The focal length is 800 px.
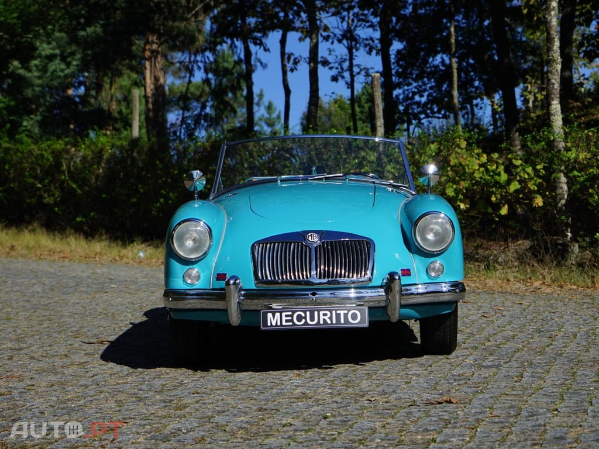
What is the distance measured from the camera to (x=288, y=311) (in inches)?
194

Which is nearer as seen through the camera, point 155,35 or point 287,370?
point 287,370

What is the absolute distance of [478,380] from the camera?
4.71 m

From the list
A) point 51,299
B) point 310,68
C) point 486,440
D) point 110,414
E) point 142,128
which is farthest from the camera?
point 142,128

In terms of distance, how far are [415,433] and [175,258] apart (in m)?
2.19

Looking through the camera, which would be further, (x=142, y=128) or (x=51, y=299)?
(x=142, y=128)

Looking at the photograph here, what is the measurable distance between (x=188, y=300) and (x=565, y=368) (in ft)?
7.90

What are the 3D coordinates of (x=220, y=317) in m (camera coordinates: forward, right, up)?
(5.07, -0.50, -0.59)

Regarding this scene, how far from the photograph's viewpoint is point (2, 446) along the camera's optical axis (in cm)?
362

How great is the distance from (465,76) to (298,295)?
3320 centimetres

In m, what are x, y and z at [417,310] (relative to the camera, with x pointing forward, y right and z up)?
(5.11, 0.76, -0.55)

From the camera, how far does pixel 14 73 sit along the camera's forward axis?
29109mm

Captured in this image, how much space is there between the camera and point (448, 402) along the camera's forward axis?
421 cm

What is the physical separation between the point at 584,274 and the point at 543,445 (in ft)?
21.2

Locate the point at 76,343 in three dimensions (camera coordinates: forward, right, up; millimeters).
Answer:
(6438, -1791, -958)

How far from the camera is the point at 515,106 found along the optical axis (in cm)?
1622

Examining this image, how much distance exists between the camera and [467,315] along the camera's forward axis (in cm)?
739

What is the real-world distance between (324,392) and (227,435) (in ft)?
3.09

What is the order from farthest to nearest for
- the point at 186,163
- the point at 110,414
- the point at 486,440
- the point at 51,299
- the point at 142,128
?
the point at 142,128, the point at 186,163, the point at 51,299, the point at 110,414, the point at 486,440

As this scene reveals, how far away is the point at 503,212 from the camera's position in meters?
9.83

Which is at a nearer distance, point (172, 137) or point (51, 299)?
point (51, 299)

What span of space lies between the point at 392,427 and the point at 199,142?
1106cm

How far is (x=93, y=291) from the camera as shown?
9.74m
